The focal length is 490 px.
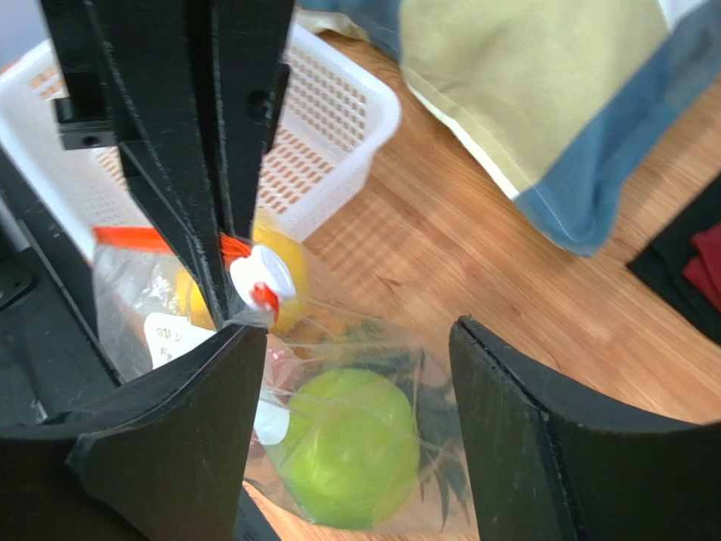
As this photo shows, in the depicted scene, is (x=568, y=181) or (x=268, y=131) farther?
(x=568, y=181)

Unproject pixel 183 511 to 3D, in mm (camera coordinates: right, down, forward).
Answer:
(-30, 41, 82)

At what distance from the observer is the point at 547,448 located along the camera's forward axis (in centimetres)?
7.1

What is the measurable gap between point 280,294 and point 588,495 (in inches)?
4.28

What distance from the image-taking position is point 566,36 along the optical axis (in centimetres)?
35.7

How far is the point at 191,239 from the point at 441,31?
0.339m

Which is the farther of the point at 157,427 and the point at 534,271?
the point at 534,271

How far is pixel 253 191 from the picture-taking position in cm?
15.1

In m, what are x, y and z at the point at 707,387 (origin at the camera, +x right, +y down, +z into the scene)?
(0.265, 0.089, 0.369)

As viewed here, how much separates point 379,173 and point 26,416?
0.397 metres

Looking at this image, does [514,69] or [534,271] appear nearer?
[514,69]

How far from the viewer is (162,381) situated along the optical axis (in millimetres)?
94

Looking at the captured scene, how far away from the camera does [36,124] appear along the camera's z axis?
489mm

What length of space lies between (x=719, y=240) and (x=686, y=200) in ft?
0.215

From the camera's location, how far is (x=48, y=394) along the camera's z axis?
43.5 cm

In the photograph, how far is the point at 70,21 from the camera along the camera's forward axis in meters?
0.126

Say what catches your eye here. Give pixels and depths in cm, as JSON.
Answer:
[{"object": "apple", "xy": [351, 445], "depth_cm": 22.5}]

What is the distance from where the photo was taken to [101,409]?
0.266 ft
